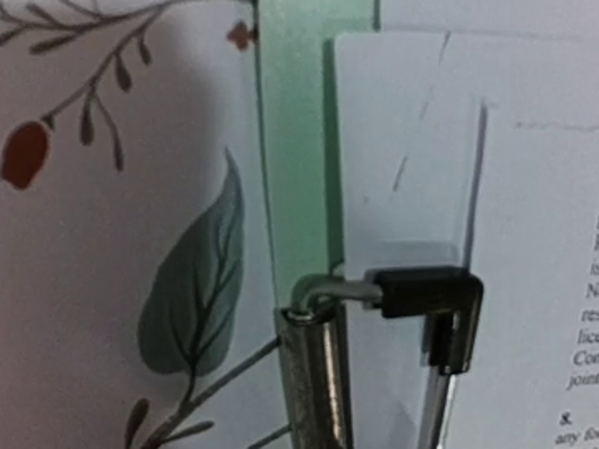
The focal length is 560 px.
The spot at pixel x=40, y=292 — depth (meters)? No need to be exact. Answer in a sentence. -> From the viewpoint of this photo, the spot at pixel x=40, y=292 is 0.07m away.
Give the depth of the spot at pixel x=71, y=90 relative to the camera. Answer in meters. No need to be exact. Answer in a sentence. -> The z-distance from the camera to the spot at pixel x=71, y=90 is 0.07m.
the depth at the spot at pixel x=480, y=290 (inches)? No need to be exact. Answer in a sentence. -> From the lens, the spot at pixel x=480, y=290 is about 3in away.
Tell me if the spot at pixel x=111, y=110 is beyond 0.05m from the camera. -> yes
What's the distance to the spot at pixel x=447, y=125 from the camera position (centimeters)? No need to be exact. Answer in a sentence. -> The estimated depth of the spot at pixel x=447, y=125 from the camera is 8cm.
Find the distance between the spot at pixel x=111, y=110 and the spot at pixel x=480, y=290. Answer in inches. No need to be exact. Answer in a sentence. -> Measured in 3D, the distance from the spot at pixel x=111, y=110 to the spot at pixel x=480, y=290 is 2in.
